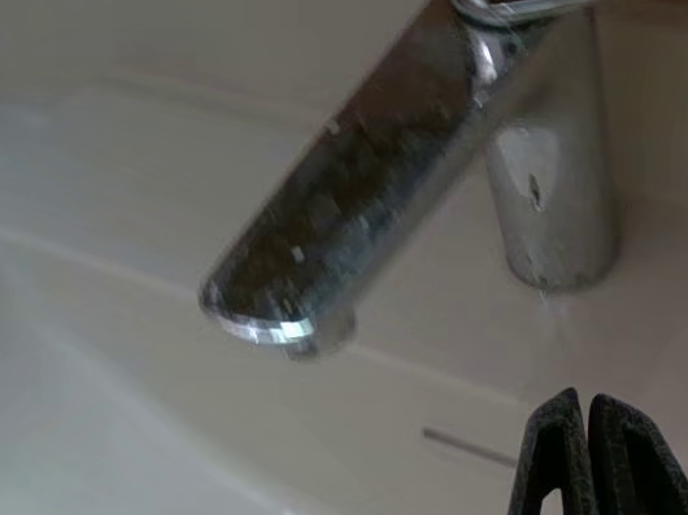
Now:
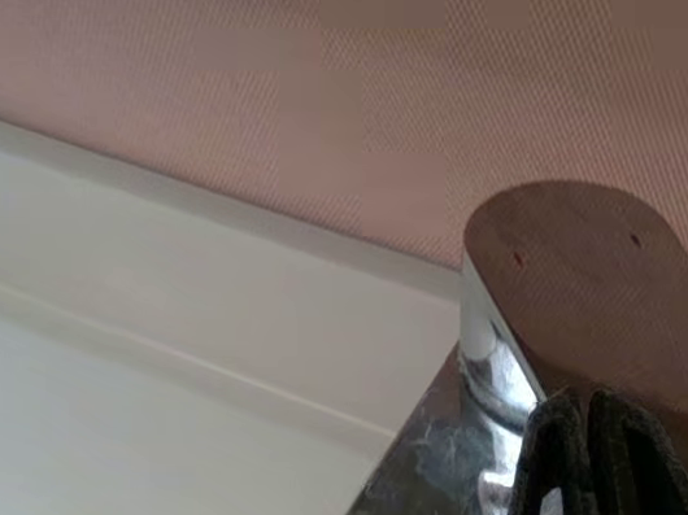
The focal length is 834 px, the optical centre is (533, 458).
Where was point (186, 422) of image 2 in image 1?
hidden
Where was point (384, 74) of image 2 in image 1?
out of view
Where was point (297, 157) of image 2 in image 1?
out of view
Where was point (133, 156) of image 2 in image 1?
out of view
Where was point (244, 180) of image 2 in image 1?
out of view
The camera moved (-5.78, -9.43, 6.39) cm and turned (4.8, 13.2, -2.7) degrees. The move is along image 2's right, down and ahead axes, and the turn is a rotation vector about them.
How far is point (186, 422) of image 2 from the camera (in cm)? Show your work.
Match in image 1: hidden, so can't triangulate
Estimated depth ~ 30.2 cm
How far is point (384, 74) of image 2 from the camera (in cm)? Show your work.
Match in image 1: out of view, so can't triangulate
Estimated depth ~ 21.5 cm
